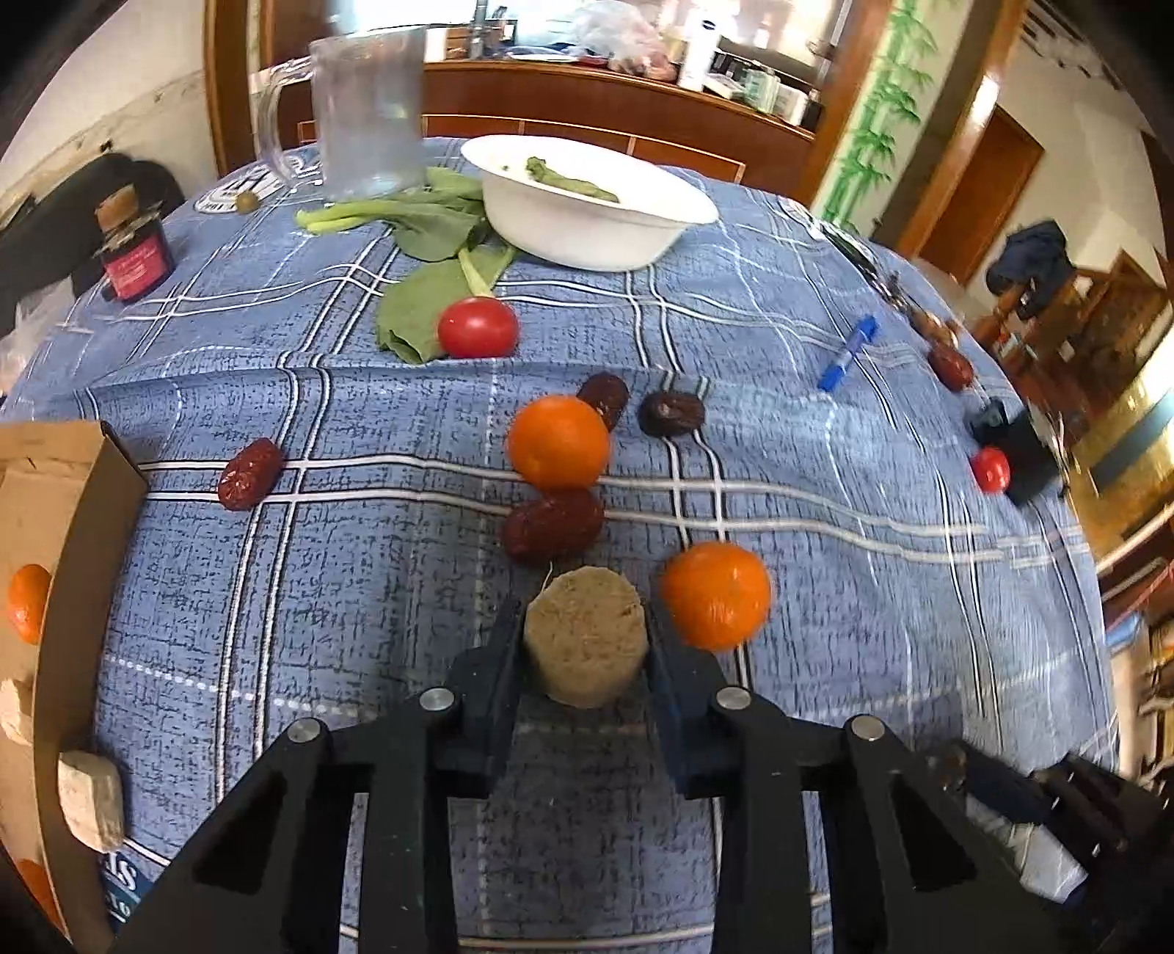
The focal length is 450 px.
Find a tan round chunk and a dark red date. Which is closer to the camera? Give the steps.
Tan round chunk: at (585, 624), depth ≈ 10.3 cm
Dark red date: at (250, 475), depth ≈ 12.8 cm
Compare the depths: 10.3 < 12.8
Answer: tan round chunk
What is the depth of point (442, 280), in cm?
20.9
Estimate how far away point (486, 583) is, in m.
0.13
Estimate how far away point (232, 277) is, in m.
0.20
